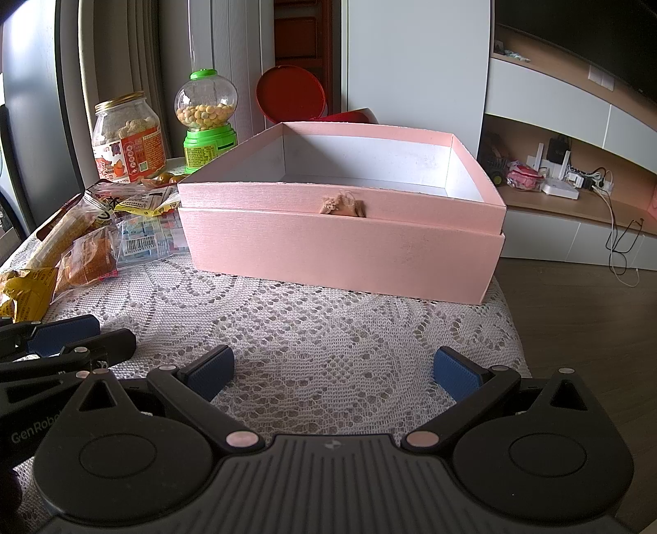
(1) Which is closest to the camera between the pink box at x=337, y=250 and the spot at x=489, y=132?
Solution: The pink box at x=337, y=250
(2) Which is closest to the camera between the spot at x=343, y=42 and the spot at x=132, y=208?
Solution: The spot at x=132, y=208
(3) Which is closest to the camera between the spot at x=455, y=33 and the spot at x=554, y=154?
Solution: The spot at x=455, y=33
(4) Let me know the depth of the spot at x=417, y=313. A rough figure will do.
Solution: 0.18 meters
